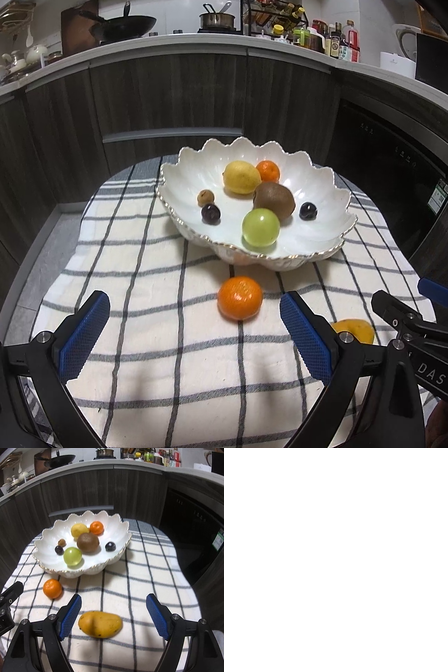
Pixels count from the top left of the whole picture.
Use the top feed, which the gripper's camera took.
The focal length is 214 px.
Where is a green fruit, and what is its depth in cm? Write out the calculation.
Position in the image: (260, 223)
Opposite edges: (260, 208), (260, 247)
Size in the image = 247 - 208 = 39 px
Physical size ~ 4.7 cm
Depth = focal length * physical size / size in the image = 214 * 4.7 / 39 = 25.8 cm
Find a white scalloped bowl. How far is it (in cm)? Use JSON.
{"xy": [330, 191], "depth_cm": 29.6}
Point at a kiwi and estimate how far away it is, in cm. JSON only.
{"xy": [274, 201], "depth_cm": 27.6}
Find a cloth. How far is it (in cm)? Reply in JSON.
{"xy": [135, 309], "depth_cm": 21.8}
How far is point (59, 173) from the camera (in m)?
0.893
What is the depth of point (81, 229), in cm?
31.1
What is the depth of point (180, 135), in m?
0.800
